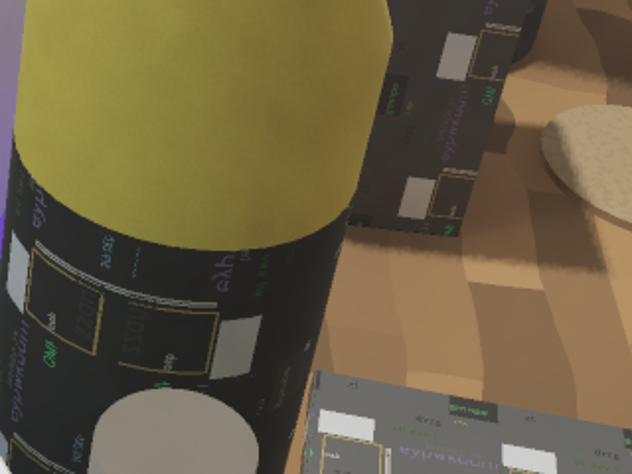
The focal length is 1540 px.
Answer this for the image: pixel (510, 117) closer to the camera than pixel (234, 431)? True or false?

False.

Determine whether pixel (237, 330) is positioned at a distance of less than 80 centimetres from the camera. True or false?

True.

Tell me how far into the scene pixel (50, 315) sits, measured from the camera. I need it in centimeters.

33.2 centimetres.

is the camera less than 17 centimetres away from pixel (196, 309)
True or false?

False.

What's the range from the camera to pixel (64, 218) (centimeters)?

31.7 centimetres.

In this image, is pixel (137, 370) over 20 centimetres away from the camera? True or false?

True.

